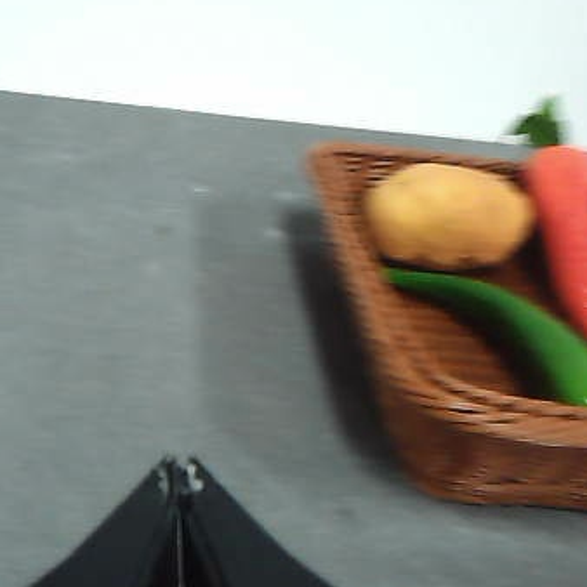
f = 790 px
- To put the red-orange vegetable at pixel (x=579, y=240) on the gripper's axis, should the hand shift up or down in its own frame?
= down
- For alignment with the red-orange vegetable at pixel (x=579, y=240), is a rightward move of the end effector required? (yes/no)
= Yes.
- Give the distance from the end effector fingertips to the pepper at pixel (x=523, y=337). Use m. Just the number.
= 0.294
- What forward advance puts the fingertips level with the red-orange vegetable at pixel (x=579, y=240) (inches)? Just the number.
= 12.7
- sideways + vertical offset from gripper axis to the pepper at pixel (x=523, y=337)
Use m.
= right: 0.163, down: 0.065
